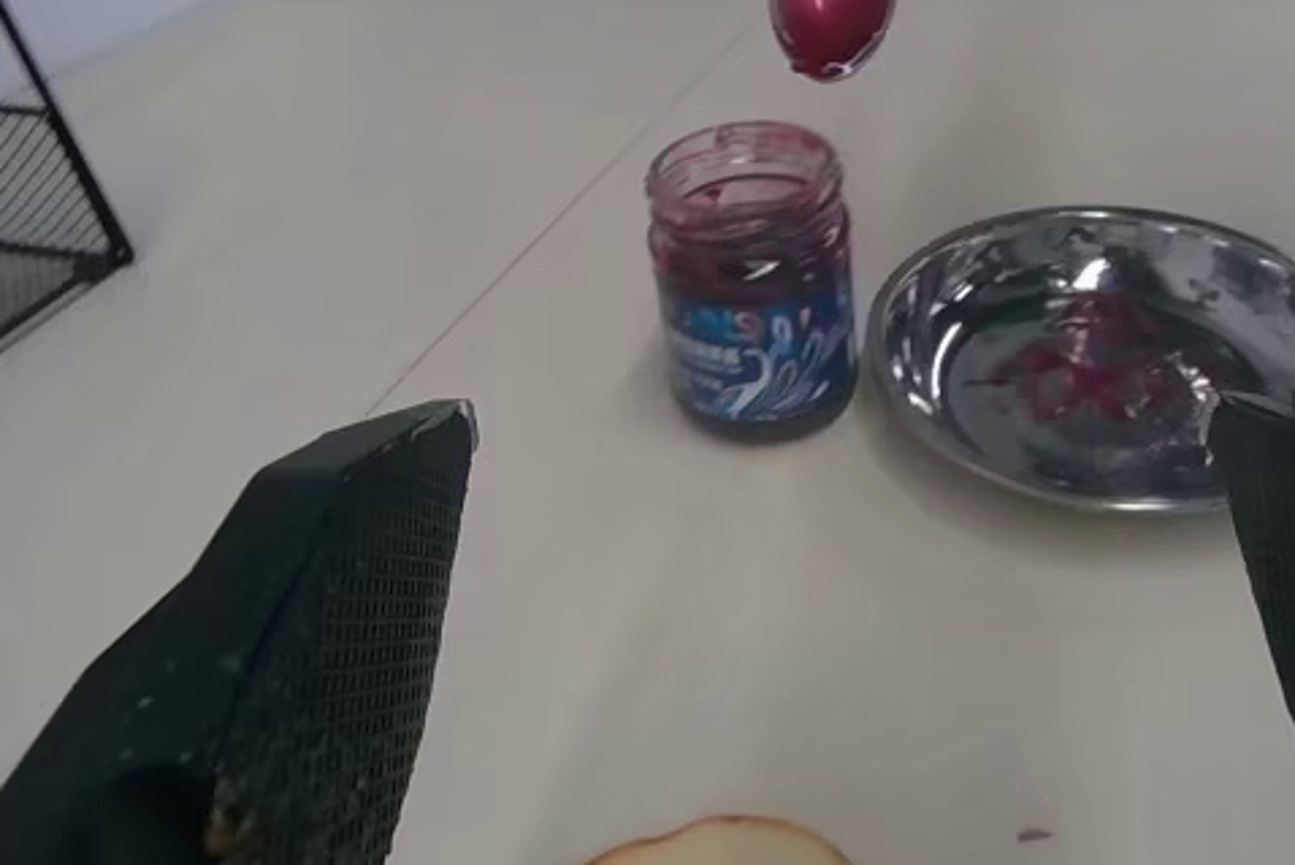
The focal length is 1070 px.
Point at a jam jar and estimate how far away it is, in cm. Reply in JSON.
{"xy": [746, 237], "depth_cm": 28.0}
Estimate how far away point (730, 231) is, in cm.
28.0
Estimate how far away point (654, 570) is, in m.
0.289
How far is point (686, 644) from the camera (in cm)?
26.8
